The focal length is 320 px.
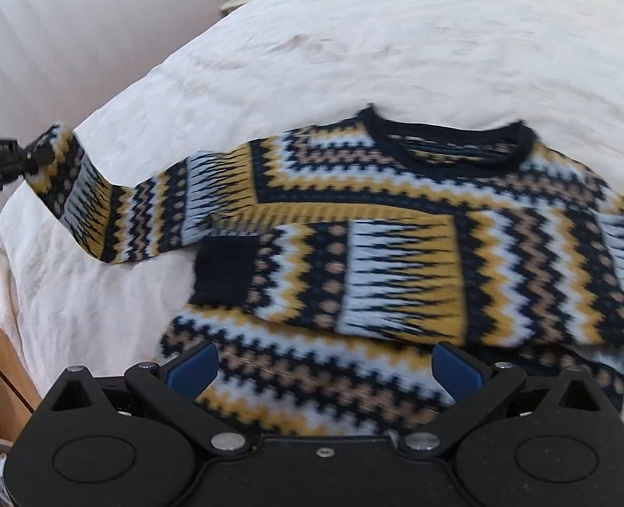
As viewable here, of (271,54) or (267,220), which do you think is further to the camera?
(271,54)

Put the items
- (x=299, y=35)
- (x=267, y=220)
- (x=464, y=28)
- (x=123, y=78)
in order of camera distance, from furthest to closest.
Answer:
1. (x=123, y=78)
2. (x=299, y=35)
3. (x=464, y=28)
4. (x=267, y=220)

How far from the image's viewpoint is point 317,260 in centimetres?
26.7

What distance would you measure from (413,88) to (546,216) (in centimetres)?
24.7

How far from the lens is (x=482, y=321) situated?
0.198 m

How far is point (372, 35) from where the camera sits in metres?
0.492

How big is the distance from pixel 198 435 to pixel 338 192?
278mm

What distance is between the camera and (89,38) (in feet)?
3.126

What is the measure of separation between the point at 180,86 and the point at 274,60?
211 millimetres

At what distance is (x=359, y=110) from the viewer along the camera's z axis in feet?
1.186

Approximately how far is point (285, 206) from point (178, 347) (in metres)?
0.166

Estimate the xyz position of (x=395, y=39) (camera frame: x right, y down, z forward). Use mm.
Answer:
(137, -367, 463)

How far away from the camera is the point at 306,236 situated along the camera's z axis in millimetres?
282

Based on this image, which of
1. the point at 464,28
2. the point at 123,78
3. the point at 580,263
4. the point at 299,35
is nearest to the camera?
the point at 580,263

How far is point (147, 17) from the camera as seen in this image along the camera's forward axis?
1.136 metres

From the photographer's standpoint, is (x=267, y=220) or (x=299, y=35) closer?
(x=267, y=220)

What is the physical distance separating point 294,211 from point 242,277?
0.082 metres

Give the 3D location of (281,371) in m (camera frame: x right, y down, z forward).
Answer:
(-0.022, 0.084, 0.225)

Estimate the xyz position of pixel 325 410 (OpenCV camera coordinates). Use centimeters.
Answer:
(0.9, 10.6, 20.6)

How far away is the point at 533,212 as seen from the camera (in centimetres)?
22.6

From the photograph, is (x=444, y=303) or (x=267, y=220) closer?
(x=444, y=303)

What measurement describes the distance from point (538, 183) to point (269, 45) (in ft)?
1.855

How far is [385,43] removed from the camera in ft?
1.519
